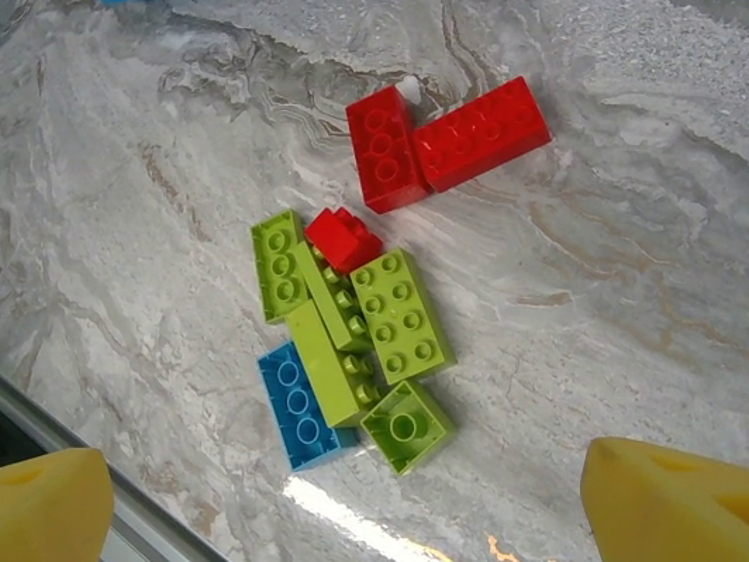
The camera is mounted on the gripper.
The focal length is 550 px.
(1) After turning this image a quarter turn clockwise, is the small red studded plastic brick at column 335, row 233 below or above the red lego at column 501, row 126?
Solution: Above
(2) If the red lego at column 501, row 126 were pushed to the left in the image, would it end up nearer the photo's centre?
Solution: Yes
